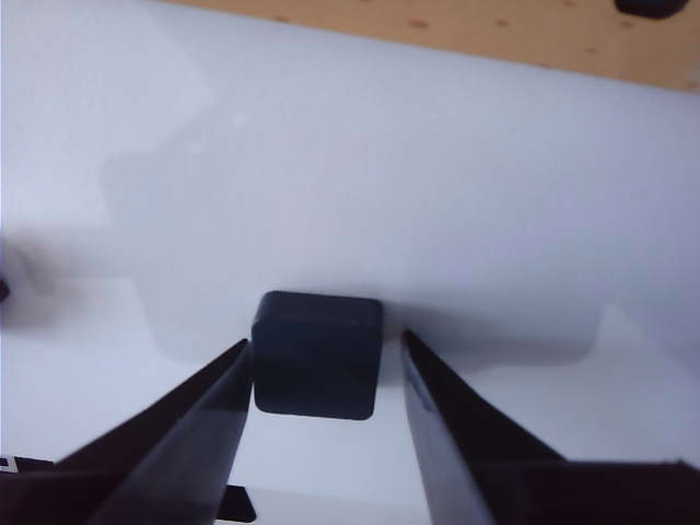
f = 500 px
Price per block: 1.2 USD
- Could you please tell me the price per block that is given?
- 1.2 USD
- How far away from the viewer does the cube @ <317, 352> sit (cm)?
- 11.4 centimeters
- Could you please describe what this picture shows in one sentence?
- The picture shows a dark cube-shaped block on a white surface between the two open fingers of a gripper, with a tan, spotted surface along the top edge.
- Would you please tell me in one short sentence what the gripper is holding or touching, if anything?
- The gripper doesn't appear to be holding anything, as its fingers are open on either side of a dark block.
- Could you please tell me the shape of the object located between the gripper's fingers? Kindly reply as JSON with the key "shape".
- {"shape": "cube"}
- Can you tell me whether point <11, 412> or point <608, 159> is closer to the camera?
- point <608, 159>
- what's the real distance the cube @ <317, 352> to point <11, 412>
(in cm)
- 9.9 centimeters
